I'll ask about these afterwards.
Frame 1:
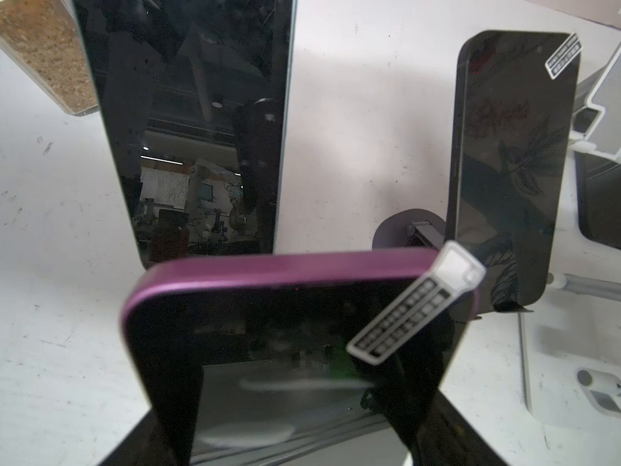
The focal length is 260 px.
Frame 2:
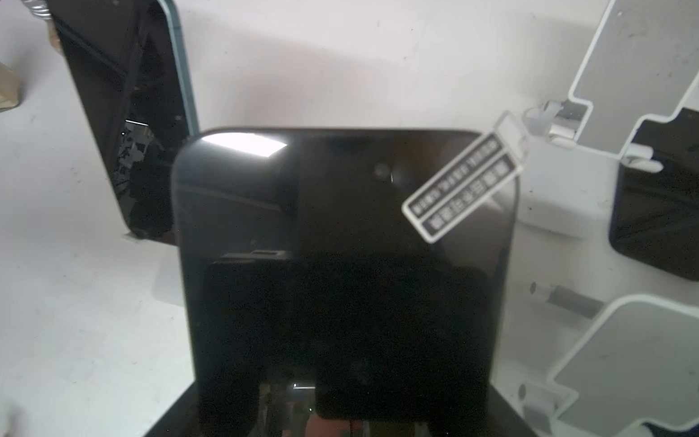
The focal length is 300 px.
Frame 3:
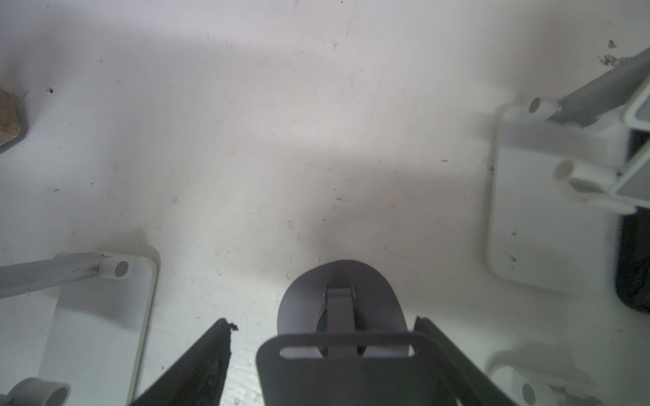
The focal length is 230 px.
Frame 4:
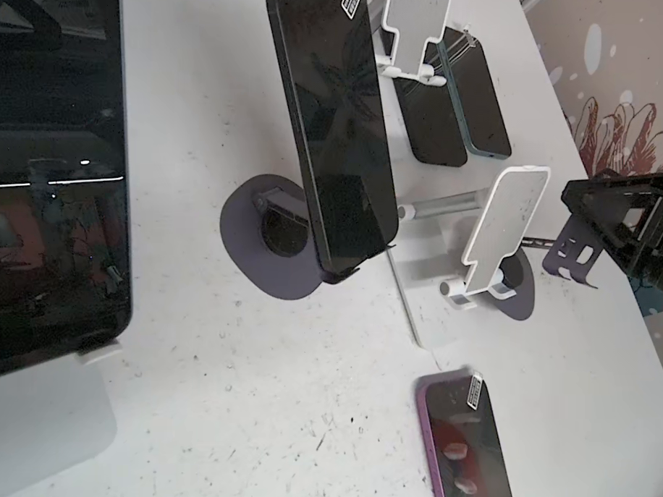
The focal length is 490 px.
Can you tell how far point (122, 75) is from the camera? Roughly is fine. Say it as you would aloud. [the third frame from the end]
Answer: fifteen centimetres
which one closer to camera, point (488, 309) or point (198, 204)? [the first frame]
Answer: point (198, 204)
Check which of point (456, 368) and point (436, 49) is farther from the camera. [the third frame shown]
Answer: point (436, 49)
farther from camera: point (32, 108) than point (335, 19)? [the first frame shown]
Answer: no
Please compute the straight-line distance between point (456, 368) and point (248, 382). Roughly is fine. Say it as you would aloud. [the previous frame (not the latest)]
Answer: fourteen centimetres
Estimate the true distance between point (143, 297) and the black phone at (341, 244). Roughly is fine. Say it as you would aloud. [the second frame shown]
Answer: twenty-seven centimetres
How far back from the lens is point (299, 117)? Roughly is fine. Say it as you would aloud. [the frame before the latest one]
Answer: eighteen centimetres
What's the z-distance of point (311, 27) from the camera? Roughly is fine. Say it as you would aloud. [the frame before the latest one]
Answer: nineteen centimetres
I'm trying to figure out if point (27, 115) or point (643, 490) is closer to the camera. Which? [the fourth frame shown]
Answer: point (27, 115)
